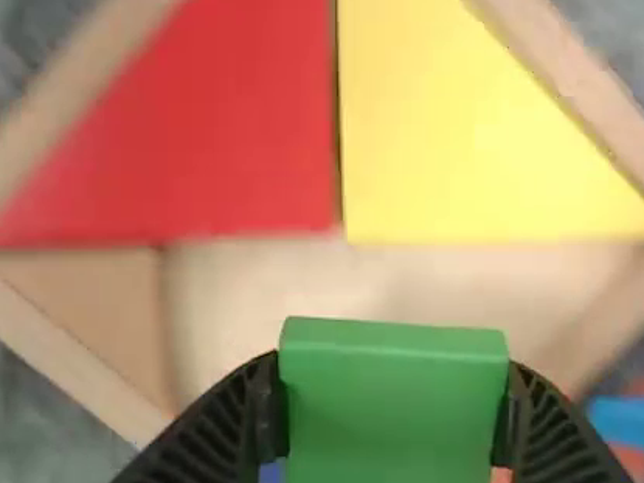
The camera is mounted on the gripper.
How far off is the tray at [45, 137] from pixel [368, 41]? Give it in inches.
approx. 2.5 inches

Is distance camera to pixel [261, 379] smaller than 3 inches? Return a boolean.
false

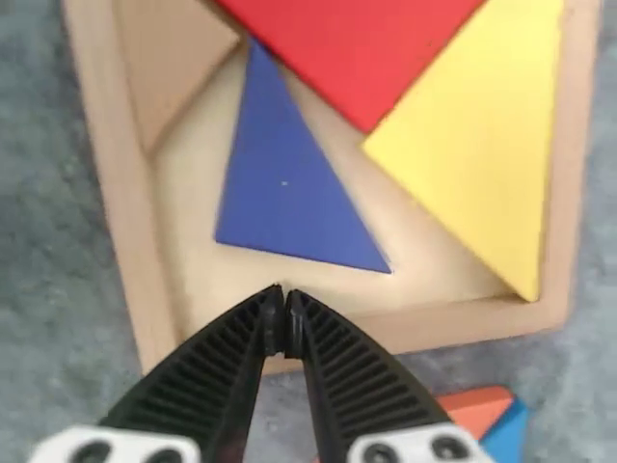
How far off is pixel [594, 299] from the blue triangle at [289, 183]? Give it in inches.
approx. 4.2 inches

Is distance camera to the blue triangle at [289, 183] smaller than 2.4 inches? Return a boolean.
false

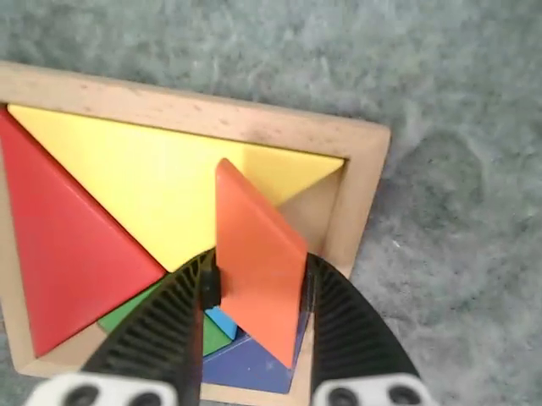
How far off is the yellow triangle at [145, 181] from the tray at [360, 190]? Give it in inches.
approx. 2.6 inches

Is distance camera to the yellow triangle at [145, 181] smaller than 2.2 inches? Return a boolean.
false

